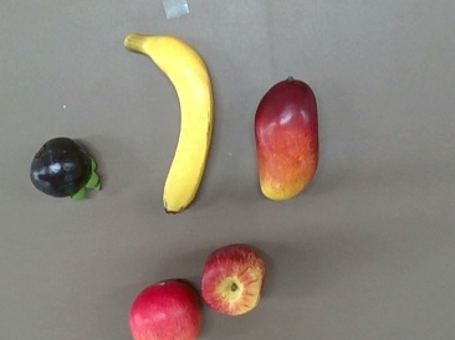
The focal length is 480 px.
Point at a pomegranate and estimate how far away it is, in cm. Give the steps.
Position in the image: (164, 318)
Edge pixels: (128, 318), (202, 318)
Size in pixels = 202 - 128 = 74 px
Actual size ≈ 7.7 cm
Depth = focal length · actual size / size in pixels = 480 · 7.7 / 74 = 49.9 cm
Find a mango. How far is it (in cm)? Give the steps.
Position in the image: (287, 137)
Edge pixels: (287, 80), (287, 199)
Size in pixels = 199 - 80 = 119 px
Actual size ≈ 11.7 cm
Depth = focal length · actual size / size in pixels = 480 · 11.7 / 119 = 47.2 cm
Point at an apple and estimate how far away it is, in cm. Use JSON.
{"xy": [235, 279], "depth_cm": 48.4}
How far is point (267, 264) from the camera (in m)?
0.543
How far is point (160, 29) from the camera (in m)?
0.499
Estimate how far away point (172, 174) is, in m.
0.504
